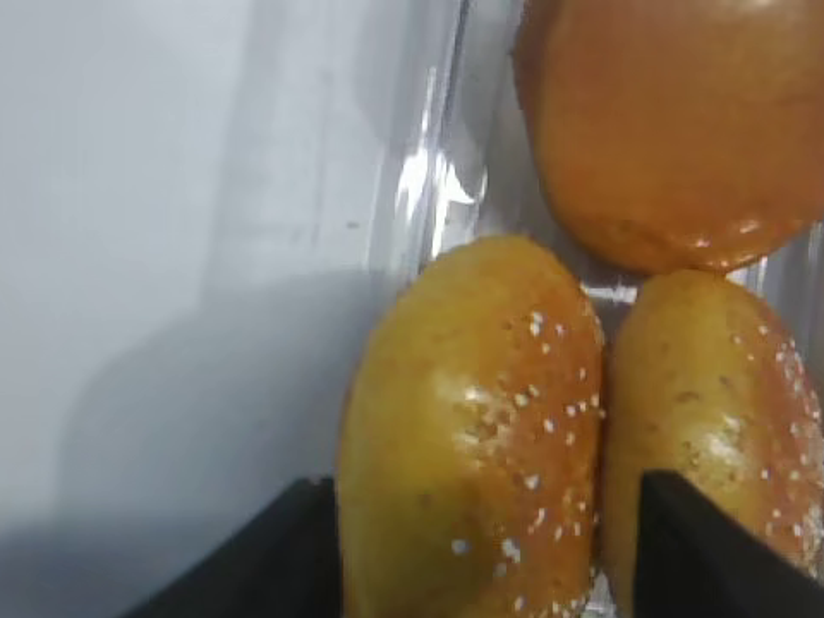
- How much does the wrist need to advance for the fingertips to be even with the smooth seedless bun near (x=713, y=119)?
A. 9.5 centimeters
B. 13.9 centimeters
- A
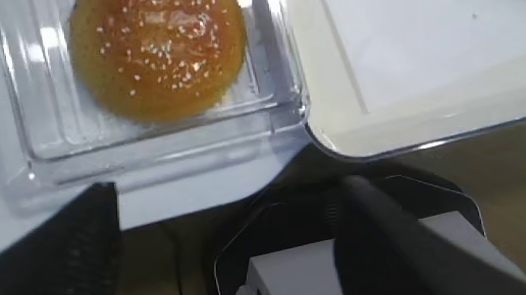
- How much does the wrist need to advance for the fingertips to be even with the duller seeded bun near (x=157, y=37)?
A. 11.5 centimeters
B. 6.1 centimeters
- A
